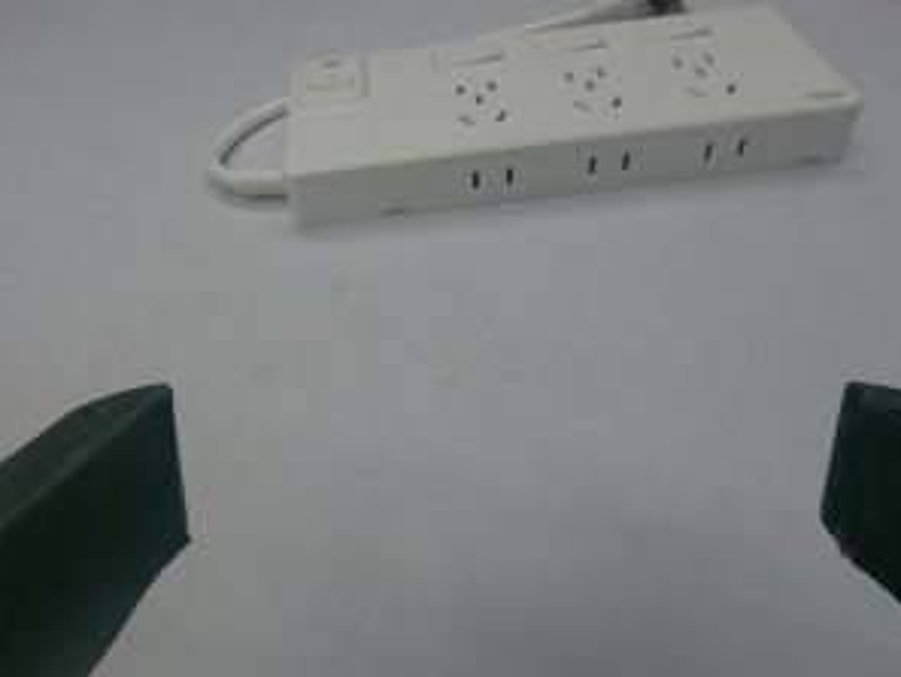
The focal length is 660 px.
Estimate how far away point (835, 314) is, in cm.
20.2
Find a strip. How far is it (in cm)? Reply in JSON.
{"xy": [571, 116], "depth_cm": 24.4}
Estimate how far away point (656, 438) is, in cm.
17.8
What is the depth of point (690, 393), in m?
0.19
